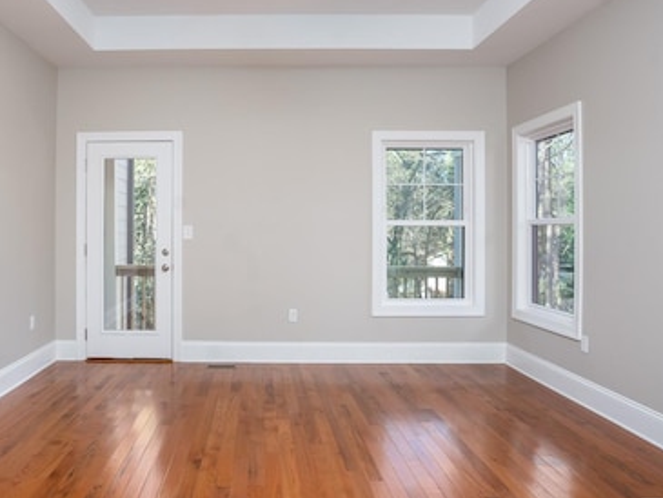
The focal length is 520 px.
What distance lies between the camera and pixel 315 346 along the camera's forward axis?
4653 millimetres

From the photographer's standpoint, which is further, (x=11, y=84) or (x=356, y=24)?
(x=356, y=24)

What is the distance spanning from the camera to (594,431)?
3.38 metres

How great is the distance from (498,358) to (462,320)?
45 cm

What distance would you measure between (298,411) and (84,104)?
317 cm

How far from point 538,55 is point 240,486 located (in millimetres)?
3797

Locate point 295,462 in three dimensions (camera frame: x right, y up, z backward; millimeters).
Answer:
(-207, -1073, -2687)

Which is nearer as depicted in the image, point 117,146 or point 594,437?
point 594,437

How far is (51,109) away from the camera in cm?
412

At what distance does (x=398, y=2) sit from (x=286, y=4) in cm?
85

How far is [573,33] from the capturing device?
385 cm

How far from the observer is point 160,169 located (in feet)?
14.4

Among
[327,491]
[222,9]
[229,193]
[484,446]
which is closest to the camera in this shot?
[327,491]

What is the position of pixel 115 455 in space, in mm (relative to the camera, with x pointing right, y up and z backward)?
(-1137, -1072, -2607)

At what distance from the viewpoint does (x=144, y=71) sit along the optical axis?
14.2 feet

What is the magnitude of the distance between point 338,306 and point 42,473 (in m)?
2.78

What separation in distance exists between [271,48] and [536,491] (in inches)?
131

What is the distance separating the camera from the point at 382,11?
4.06 m

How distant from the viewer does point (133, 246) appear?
4416 millimetres

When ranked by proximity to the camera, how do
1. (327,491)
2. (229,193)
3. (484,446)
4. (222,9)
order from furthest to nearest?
(229,193) > (222,9) > (484,446) > (327,491)

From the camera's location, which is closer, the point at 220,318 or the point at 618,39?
the point at 618,39

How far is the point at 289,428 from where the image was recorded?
3141 millimetres

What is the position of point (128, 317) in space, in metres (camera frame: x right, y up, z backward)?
(-1.84, -0.61, -4.44)
